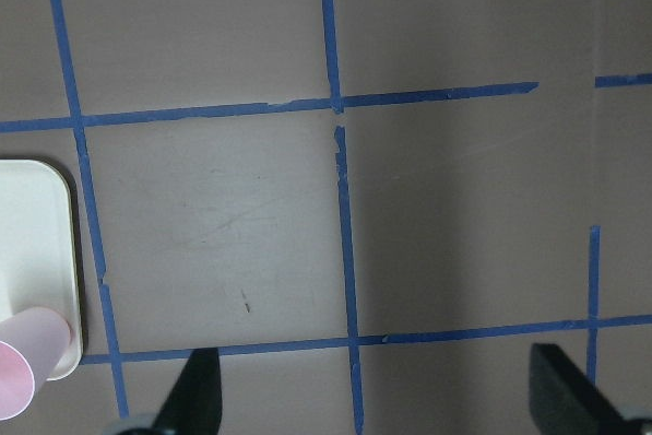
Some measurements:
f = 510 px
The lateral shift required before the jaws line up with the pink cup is 27.5 cm left.
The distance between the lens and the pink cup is 42.8 cm.
